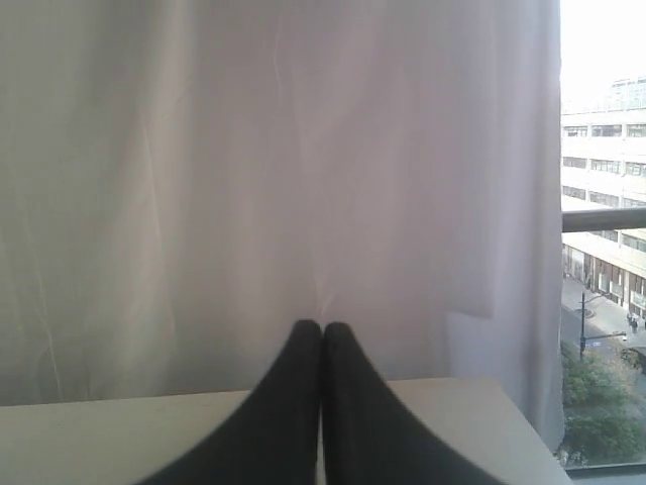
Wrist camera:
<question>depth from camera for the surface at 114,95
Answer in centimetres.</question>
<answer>71.0 centimetres</answer>
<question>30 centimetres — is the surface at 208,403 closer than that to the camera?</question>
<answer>no</answer>
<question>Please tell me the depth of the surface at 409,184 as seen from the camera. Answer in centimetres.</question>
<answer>74.6 centimetres</answer>
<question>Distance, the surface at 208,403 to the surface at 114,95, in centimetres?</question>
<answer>48.1 centimetres</answer>
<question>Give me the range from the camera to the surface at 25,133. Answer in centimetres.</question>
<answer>73.2 centimetres</answer>
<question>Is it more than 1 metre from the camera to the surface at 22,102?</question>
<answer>no</answer>
